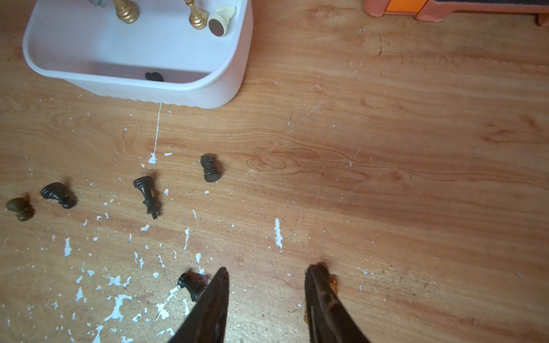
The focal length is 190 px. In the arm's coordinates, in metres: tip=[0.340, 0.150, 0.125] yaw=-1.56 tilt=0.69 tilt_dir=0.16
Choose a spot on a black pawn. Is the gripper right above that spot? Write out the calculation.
Black pawn: pixel (56, 192)
Spot straight below the gripper: (282, 243)
Error right in the picture: about -0.277 m
Error up in the picture: about 0.050 m
Picture right, in the arm's axes = (cos(yaw), sin(yaw)) = (cos(-1.56), sin(-1.56)) = (0.011, -1.000)
Picture up, in the arm's axes = (-sin(yaw), cos(yaw)) = (1.000, 0.011)
Move = error right * picture right + error up * picture up = -0.277 * (0.011, -1.000) + 0.050 * (1.000, 0.011) = (0.047, 0.278) m
Goal = tip + move = (0.340, 0.150) + (0.047, 0.278) = (0.387, 0.428) m
Length of the move = sqrt(0.047^2 + 0.278^2) = 0.282 m
Lined up (within 0.02 m)? 0.282 >= 0.02, so no
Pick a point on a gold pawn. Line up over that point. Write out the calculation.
Gold pawn: pixel (130, 12)
Spot straight below the gripper: (282, 243)
Error right in the picture: about -0.210 m
Error up in the picture: about 0.284 m
Picture right, in the arm's axes = (cos(yaw), sin(yaw)) = (cos(-1.56), sin(-1.56)) = (0.011, -1.000)
Picture up, in the arm's axes = (-sin(yaw), cos(yaw)) = (1.000, 0.011)
Move = error right * picture right + error up * picture up = -0.210 * (0.011, -1.000) + 0.284 * (1.000, 0.011) = (0.282, 0.213) m
Goal = tip + move = (0.340, 0.150) + (0.282, 0.213) = (0.622, 0.363) m
Length of the move = sqrt(0.282^2 + 0.213^2) = 0.353 m
Lined up to begin with (within 0.02 m)? 0.353 >= 0.02, so no
